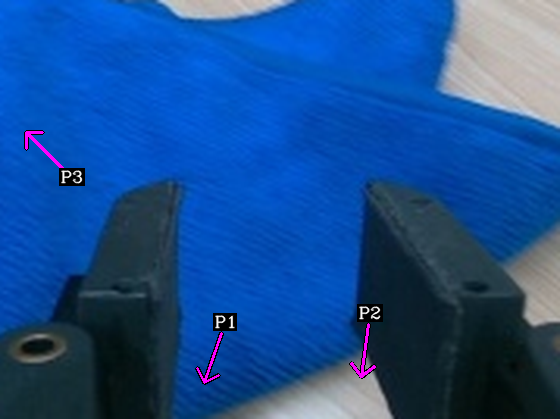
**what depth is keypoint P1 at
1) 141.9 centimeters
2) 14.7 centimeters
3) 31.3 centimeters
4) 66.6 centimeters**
2

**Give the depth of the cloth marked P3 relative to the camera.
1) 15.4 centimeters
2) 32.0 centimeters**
1

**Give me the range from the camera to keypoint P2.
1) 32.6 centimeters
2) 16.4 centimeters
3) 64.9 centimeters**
2

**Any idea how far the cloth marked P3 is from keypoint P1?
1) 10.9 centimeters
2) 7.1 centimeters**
2

